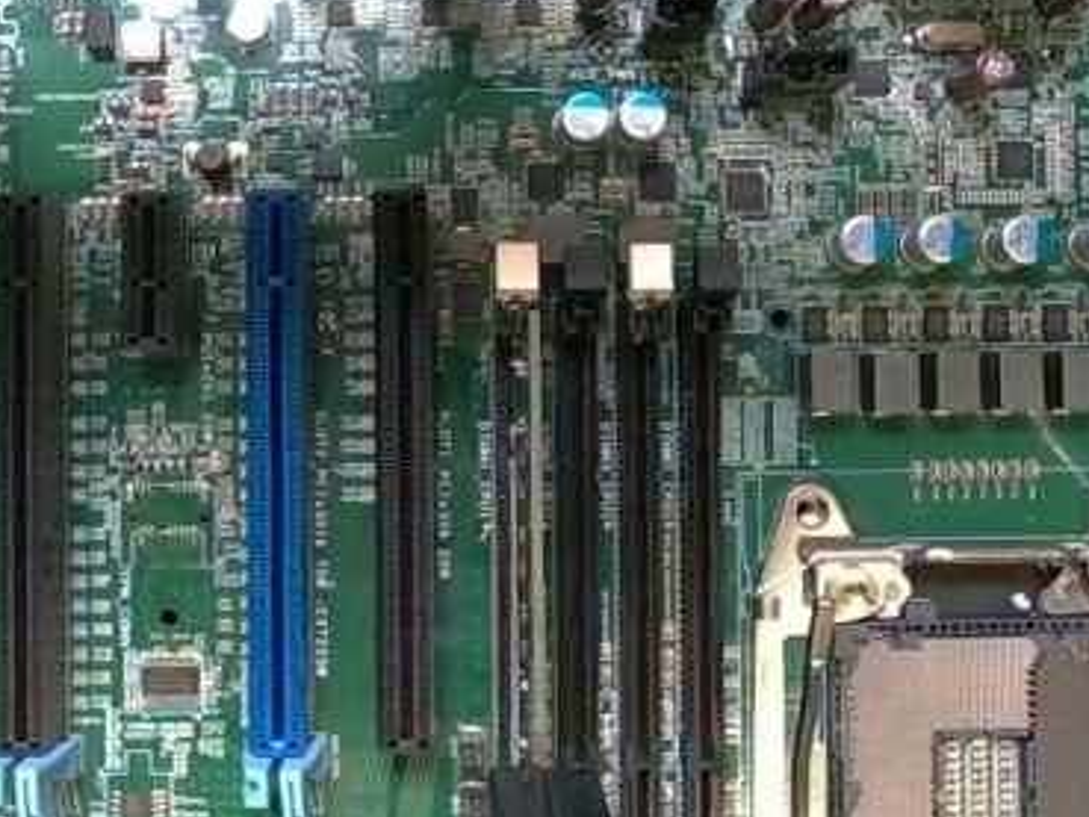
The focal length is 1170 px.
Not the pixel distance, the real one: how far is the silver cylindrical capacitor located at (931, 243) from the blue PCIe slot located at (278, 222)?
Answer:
Approx. 106 mm
